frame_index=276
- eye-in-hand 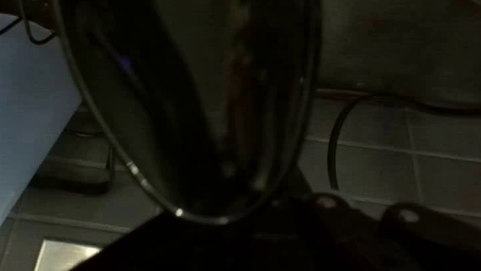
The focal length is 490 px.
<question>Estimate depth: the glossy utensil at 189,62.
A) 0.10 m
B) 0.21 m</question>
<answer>A</answer>
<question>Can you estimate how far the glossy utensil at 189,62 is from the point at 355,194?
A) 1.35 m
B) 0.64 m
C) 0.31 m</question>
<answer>C</answer>
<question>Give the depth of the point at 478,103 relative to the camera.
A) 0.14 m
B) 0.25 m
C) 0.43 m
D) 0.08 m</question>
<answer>C</answer>
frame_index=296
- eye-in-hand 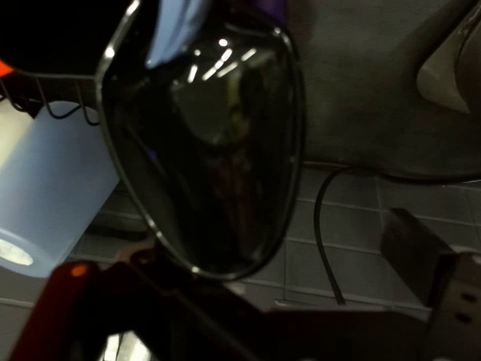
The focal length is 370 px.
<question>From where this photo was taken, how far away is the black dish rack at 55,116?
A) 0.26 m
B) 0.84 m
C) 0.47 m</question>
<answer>A</answer>
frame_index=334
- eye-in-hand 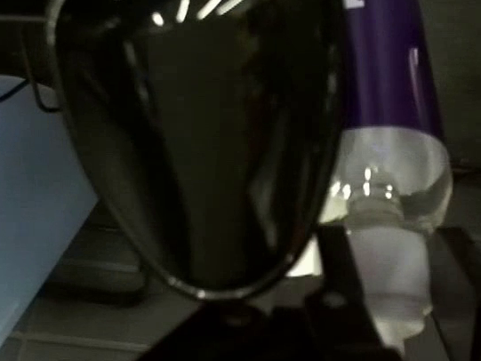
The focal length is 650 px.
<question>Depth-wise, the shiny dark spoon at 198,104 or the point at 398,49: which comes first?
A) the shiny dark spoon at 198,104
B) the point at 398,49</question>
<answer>A</answer>
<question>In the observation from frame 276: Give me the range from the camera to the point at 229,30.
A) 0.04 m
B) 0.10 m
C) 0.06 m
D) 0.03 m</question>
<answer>B</answer>
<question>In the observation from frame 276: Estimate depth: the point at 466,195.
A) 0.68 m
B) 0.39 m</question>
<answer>B</answer>
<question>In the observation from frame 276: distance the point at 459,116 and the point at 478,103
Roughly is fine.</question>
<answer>0.02 m</answer>
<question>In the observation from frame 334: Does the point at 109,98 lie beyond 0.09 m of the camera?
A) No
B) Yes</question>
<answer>B</answer>
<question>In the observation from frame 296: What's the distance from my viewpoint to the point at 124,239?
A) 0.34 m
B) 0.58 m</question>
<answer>A</answer>
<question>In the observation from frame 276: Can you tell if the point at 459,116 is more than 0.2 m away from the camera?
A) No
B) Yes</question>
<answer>B</answer>
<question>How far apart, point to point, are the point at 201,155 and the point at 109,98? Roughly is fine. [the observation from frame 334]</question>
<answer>0.02 m</answer>
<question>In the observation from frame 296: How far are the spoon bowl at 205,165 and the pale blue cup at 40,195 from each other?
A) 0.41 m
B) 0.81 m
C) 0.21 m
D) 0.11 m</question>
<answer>C</answer>
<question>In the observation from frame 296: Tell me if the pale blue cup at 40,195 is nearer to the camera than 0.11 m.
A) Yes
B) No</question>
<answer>B</answer>
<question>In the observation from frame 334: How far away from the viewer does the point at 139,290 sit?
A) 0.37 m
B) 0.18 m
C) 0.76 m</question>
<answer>A</answer>
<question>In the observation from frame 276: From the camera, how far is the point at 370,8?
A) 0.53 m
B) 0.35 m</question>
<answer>B</answer>
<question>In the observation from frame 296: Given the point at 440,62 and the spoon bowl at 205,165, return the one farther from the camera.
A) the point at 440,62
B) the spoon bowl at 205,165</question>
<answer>A</answer>
